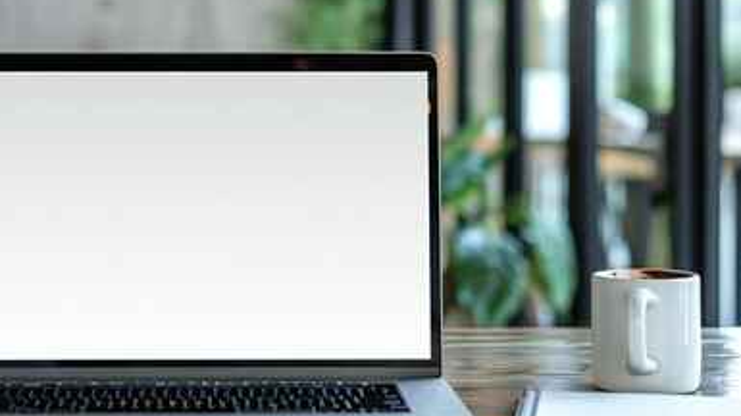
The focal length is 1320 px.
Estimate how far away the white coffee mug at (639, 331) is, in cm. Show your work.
Edges: (646, 268), (646, 392)
Physical span ≈ 10.0 cm
Span in pixels = 392 − 268 = 124 px
Distance = focal length × physical span ÷ span in pixels = 1320 × 10.0 ÷ 124 = 106.5 cm
